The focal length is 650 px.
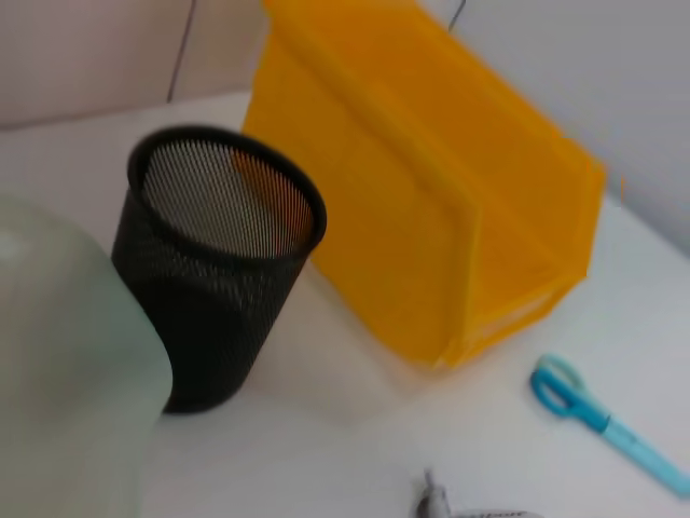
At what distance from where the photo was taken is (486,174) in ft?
1.457

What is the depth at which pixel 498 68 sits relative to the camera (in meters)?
0.740

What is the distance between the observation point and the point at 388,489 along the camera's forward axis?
0.324 metres

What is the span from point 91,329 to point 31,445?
4.8 cm

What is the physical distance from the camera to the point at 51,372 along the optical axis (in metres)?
0.267

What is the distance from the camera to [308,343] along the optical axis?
1.212 feet

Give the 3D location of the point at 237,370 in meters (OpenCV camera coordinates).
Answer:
(-0.047, 0.051, 0.308)

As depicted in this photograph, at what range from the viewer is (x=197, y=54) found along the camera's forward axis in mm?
467

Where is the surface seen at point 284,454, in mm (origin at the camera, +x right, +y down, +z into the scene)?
(-26, 92, 314)

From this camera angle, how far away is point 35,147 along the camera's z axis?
391 millimetres

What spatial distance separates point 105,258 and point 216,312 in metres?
0.053

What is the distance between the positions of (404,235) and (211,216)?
3.99 inches

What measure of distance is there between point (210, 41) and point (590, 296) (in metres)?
0.351

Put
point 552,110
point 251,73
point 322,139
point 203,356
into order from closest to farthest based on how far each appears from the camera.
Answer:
point 203,356
point 322,139
point 251,73
point 552,110

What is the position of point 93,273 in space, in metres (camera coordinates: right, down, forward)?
(-0.100, 0.005, 0.271)

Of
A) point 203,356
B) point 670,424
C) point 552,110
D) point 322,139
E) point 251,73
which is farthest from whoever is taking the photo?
point 552,110

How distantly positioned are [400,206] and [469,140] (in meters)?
0.129

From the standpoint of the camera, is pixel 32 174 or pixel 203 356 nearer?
pixel 203 356

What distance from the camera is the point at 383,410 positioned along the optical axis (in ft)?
1.175

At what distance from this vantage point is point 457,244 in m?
0.320

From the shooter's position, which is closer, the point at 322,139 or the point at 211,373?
the point at 211,373

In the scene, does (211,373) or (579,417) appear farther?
(579,417)

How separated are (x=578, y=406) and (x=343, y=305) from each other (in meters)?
0.160
